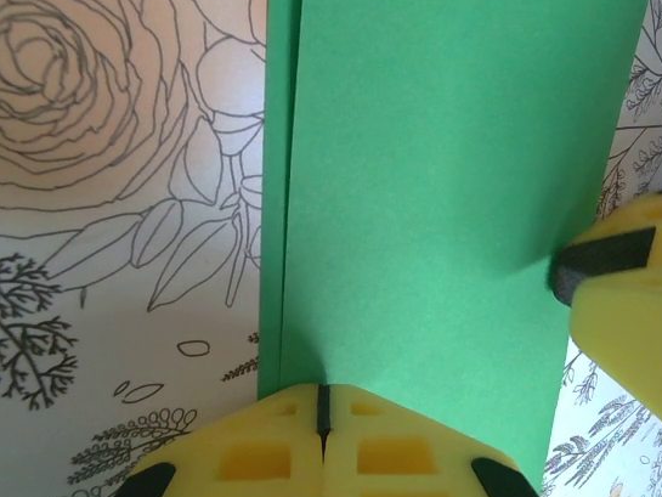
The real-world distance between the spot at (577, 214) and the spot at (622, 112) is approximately 0.028 m.
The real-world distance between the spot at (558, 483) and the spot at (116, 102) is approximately 0.190 m.
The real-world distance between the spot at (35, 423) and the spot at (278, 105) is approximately 0.058 m.
